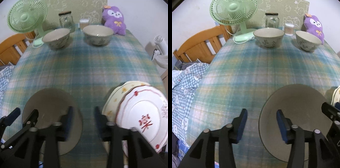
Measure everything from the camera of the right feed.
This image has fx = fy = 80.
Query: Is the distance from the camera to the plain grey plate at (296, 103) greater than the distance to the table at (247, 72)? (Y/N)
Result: N
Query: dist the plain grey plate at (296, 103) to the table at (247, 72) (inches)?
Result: The distance is about 6.9 inches.
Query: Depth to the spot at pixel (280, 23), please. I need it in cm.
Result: 41.8 centimeters from the camera.
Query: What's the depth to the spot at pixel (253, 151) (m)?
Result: About 0.127 meters.
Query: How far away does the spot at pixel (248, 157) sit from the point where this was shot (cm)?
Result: Roughly 11.8 centimeters from the viewpoint.
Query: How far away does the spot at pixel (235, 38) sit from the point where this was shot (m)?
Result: 0.396 meters or so.
